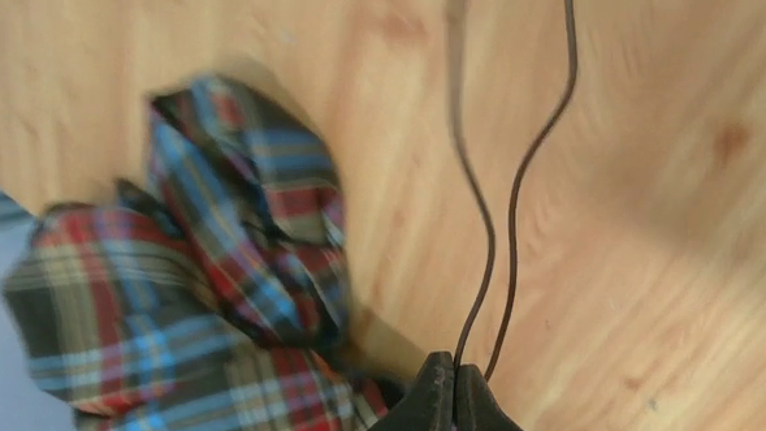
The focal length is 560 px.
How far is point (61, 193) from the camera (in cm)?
50.7
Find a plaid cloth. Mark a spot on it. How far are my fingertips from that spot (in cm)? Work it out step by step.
Where the fingertips would meet: at (455, 367), depth ≈ 14.9 cm
Plaid cloth: at (174, 291), depth ≈ 30.9 cm
Ahead = object depth - fingertip depth = 30.9 - 14.9 = 16.0 cm
Right of the fingertips ≈ -15.6 cm
Down from the fingertips ≈ -2.2 cm
Straight-line distance = √(ahead² + right² + down²) = √(16.0² + (-15.6)² + (-2.2)²) = 22.5 cm
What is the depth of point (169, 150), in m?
0.337
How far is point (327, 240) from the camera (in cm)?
35.6
